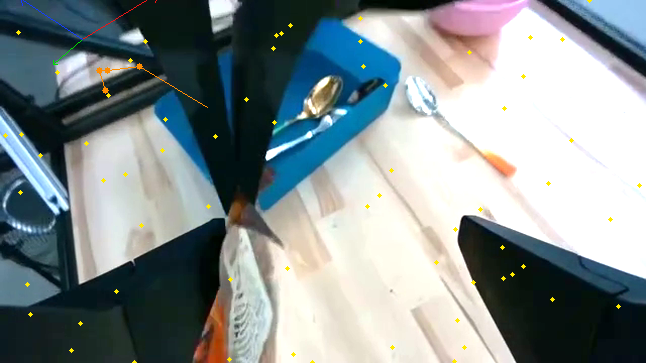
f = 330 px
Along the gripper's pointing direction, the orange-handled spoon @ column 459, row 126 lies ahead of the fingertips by 309 mm.
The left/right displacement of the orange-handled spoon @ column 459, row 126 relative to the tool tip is 161 mm right.
